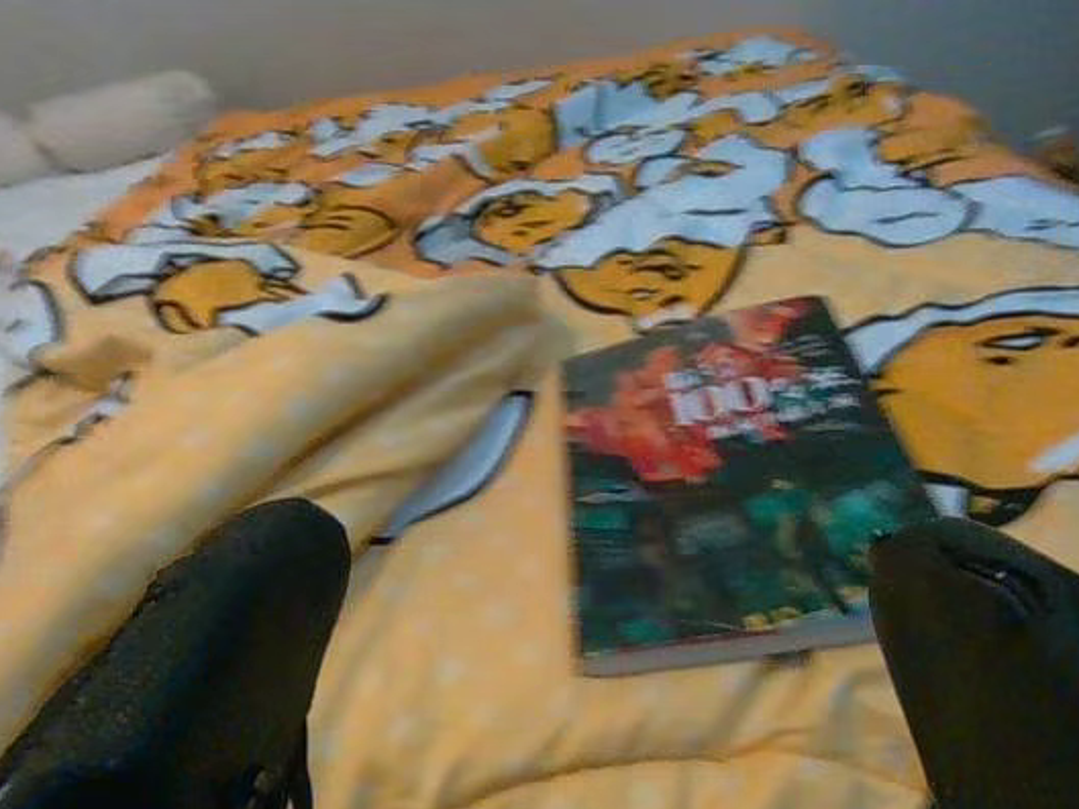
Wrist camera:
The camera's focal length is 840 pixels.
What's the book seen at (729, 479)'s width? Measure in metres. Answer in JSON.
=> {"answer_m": 0.140}
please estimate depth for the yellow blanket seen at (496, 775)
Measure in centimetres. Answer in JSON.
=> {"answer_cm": 29.6}
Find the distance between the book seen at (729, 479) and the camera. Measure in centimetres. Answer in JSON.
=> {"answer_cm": 35.3}
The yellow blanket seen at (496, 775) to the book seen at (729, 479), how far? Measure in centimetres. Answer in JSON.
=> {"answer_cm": 15.4}
